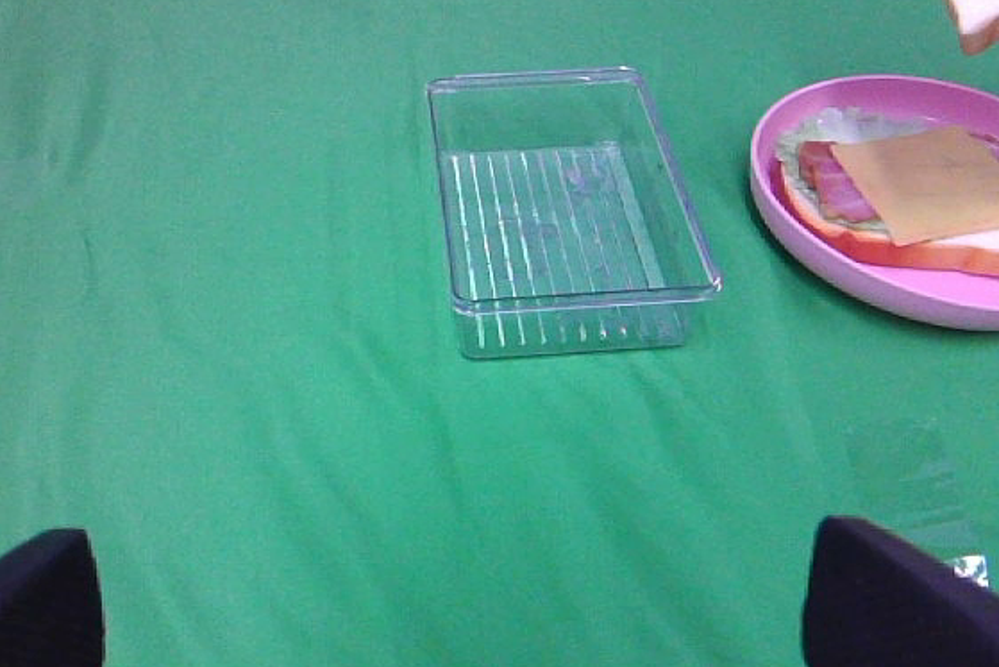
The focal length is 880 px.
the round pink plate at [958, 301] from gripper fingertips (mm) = 423
